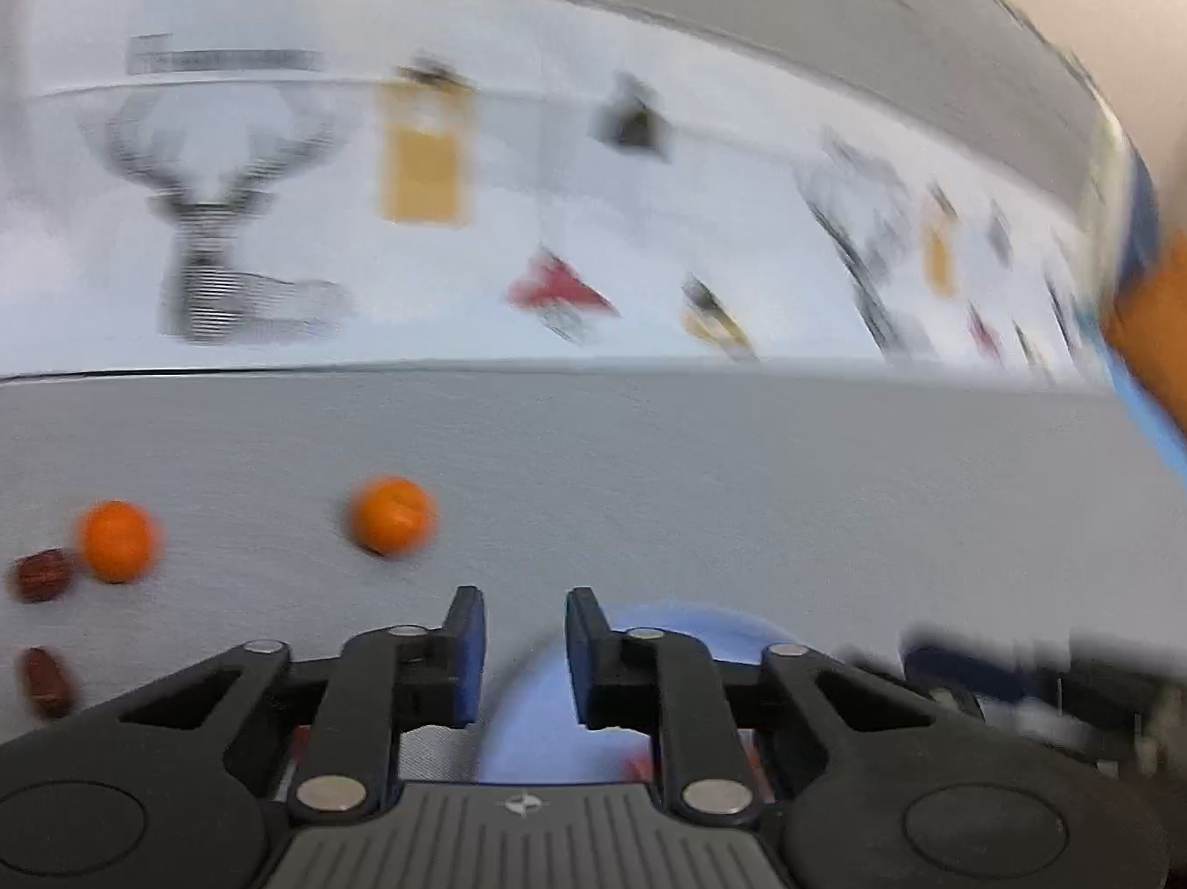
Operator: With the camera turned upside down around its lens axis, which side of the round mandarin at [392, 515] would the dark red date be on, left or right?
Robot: right
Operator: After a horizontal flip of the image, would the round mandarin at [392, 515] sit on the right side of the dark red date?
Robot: no
